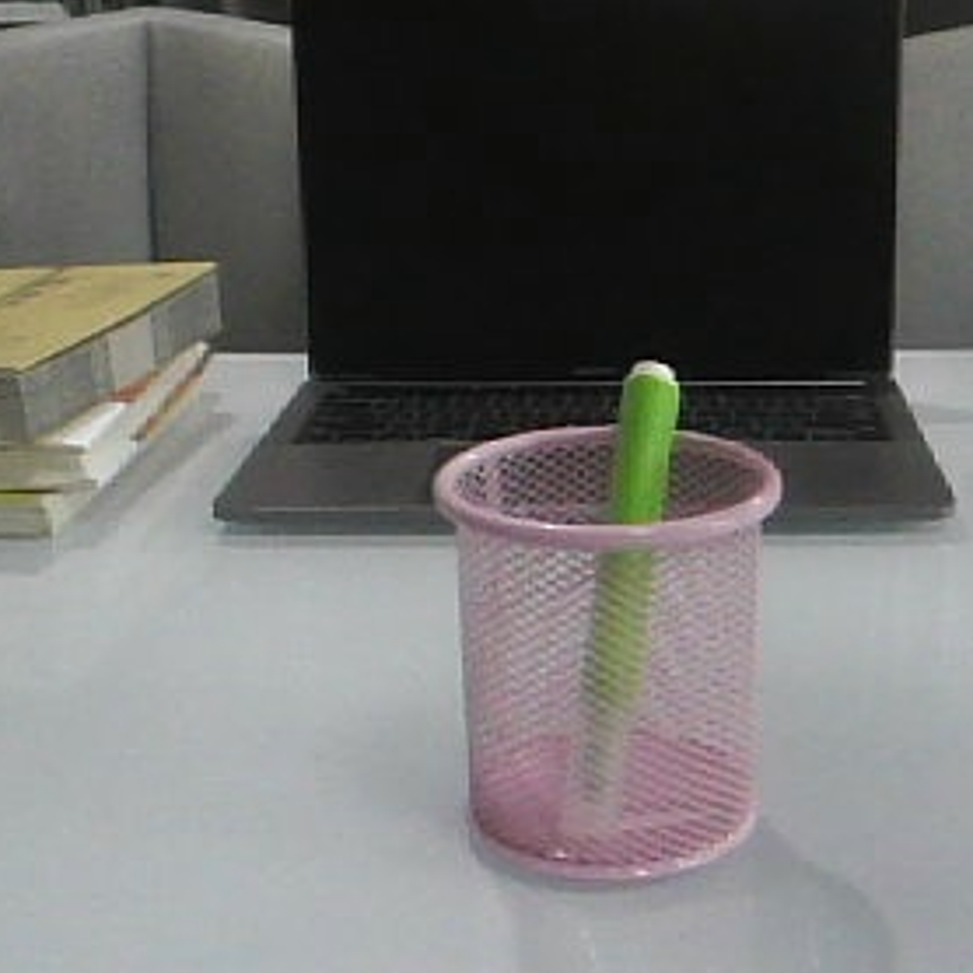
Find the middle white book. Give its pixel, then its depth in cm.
(85, 453), 70.2 cm
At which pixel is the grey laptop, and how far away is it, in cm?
(544, 194), 86.7 cm
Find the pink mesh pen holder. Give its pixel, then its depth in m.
(614, 684), 0.429 m
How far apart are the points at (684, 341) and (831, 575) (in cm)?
27.1
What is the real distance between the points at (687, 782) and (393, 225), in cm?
51.7
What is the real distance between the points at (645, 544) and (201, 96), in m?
0.978
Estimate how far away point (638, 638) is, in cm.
42.3
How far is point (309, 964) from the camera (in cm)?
41.7
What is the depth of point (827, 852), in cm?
46.5
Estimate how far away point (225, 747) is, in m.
0.524
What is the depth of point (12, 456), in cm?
69.7
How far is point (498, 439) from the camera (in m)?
0.473
